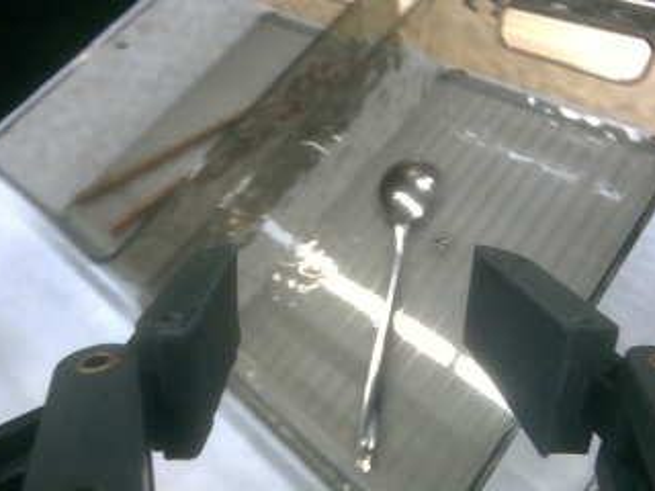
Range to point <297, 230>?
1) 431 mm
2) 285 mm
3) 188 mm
2
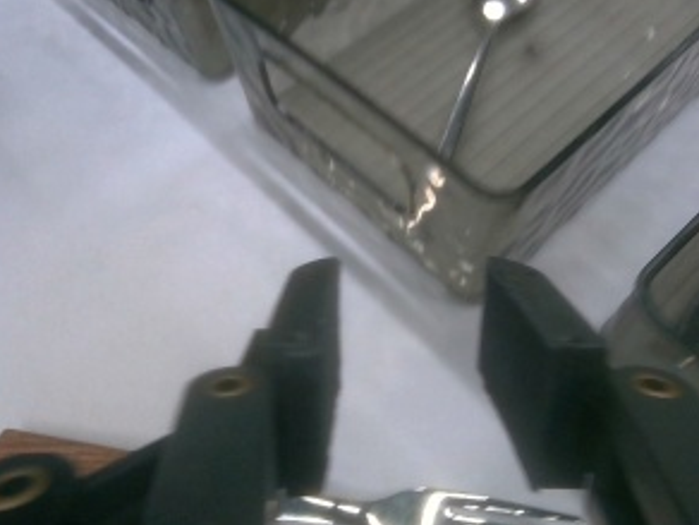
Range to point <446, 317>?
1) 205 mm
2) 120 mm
1
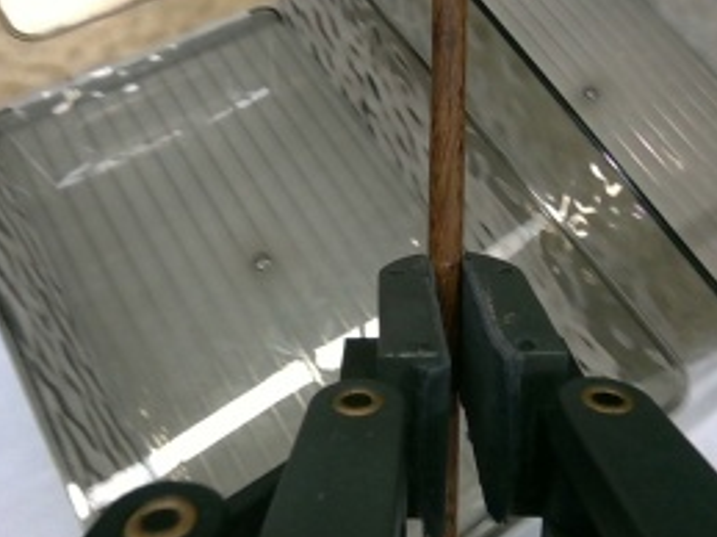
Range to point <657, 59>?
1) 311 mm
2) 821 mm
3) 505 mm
1
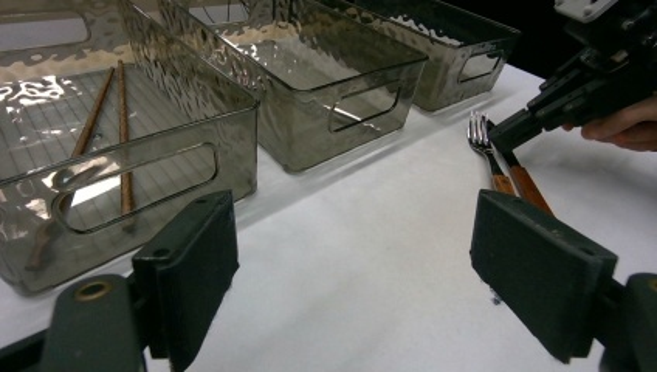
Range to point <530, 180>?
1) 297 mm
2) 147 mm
1
